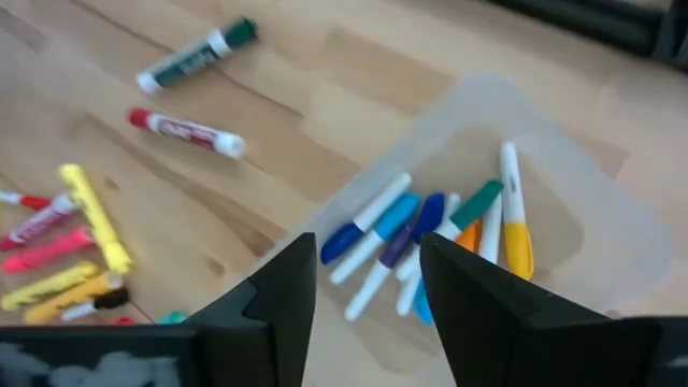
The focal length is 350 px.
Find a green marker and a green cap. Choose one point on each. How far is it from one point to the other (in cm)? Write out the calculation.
Green marker: pixel (228, 39), depth ≈ 28.6 cm
Green cap: pixel (471, 210), depth ≈ 22.0 cm
Offset in the image plane ≈ 22.2 cm
Depth offset = 28.6 - 22.0 = 6.6 cm
Straight-line distance = √(offset in the image plane² + depth offset²) = √(22.2² + 6.6²) = 23.2 cm
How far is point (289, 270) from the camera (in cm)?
7.9
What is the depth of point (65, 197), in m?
0.336
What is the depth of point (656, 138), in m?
0.205
